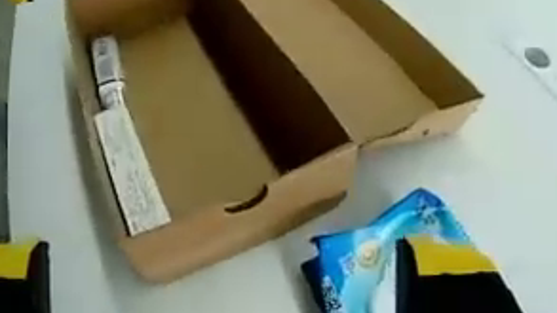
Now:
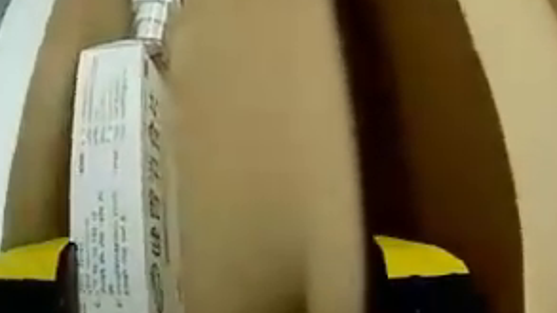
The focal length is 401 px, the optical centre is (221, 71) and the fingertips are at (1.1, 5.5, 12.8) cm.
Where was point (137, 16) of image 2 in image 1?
[107, 101]
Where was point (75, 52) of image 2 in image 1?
[89, 120]
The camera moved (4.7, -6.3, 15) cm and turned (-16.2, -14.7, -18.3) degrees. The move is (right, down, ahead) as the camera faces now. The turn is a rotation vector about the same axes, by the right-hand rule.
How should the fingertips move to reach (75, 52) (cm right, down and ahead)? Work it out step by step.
Match in image 1: (89, 120)
Lens distortion: small
Without the rotation = (89, 120) rotated by (16.2, 14.7, 18.3) degrees = (204, -19)
Disparity in x = 204 − 75 = 129 px
Pixels from centre = 204 − 221 = -17 px
Depth = (focal length × move right − pixels from centre × move ahead) ÷ disparity = (401 × 4.7 − (-17) × 15) ÷ 129 = (1884.7 − (-255)) ÷ 129 = 2139.7 ÷ 129 = 16.6 cm
Right of the camera ≈ -6.4 cm
Down from the camera ≈ -0.8 cm
From the fingertips = (right, down, depth) − fingertips = (-6.4, -0.8, 16.6) − (1.1, 5.5, 12.8) = (-7.5, -6.3, 3.8) cm
If I closed now, would that point be between the fingertips? no
